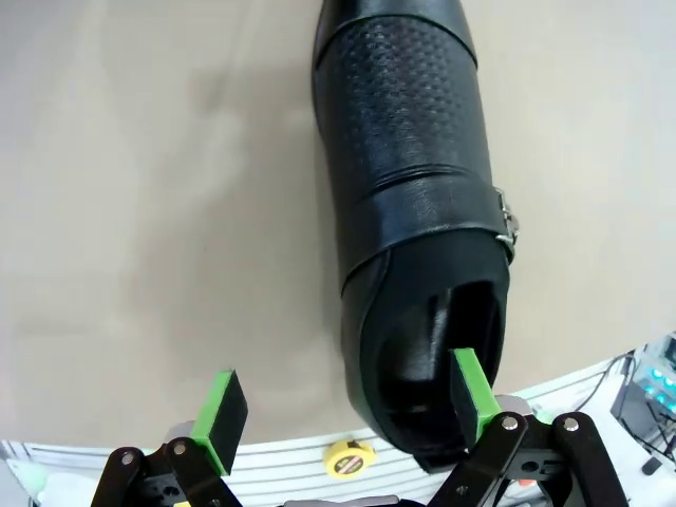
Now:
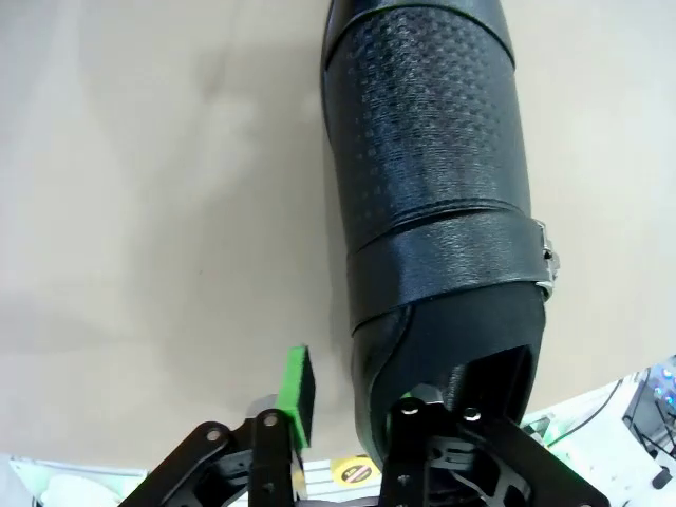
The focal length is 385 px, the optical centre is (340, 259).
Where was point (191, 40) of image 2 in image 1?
[195, 64]
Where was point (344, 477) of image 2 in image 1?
[337, 469]
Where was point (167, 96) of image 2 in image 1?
[175, 111]
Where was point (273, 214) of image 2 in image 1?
[265, 211]
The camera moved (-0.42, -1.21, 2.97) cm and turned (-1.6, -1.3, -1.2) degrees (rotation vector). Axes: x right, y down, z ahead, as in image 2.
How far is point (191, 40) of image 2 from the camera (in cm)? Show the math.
In image 1: (195, 64)
Lens distortion: too large to triangulate
Estimated depth: about 13.5 cm
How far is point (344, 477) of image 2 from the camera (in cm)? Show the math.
In image 1: (337, 469)
Lens distortion: too large to triangulate
Estimated depth: about 43.4 cm
